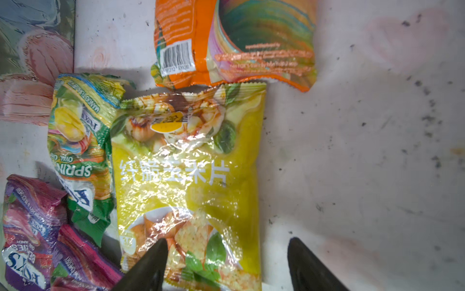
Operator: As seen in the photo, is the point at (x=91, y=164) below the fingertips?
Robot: Nope.
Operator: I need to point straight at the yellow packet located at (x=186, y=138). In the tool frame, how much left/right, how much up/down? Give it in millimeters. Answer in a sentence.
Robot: Shift 29mm left and 47mm up.
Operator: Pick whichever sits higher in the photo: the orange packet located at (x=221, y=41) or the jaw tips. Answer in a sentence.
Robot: The orange packet located at (x=221, y=41) is higher in the photo.
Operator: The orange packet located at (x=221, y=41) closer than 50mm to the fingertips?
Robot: Nope.
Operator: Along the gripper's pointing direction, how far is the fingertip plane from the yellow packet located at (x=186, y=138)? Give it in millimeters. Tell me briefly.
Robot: 38mm ahead.
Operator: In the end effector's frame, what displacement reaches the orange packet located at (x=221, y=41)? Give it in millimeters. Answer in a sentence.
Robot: You'd move 5mm left, 99mm up and 53mm forward.
